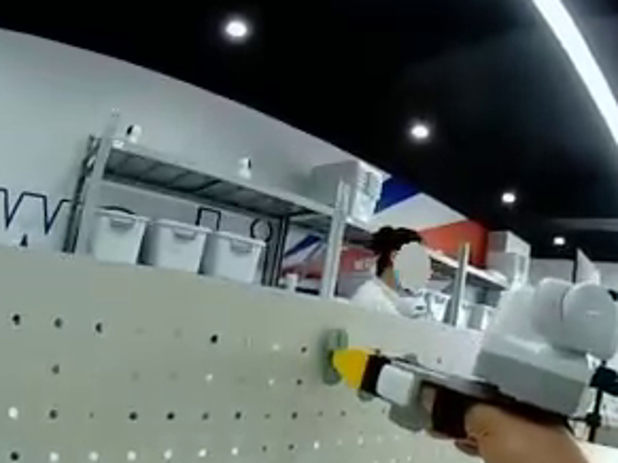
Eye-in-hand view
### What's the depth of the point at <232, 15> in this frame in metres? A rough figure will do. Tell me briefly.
Close to 2.7 m.

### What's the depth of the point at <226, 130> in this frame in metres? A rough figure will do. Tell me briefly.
Close to 3.1 m.

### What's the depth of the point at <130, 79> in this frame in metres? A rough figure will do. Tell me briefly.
Close to 2.7 m.

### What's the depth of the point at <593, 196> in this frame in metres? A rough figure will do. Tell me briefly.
Close to 4.2 m.

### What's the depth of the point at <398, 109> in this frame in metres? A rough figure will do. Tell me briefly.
Close to 3.5 m.

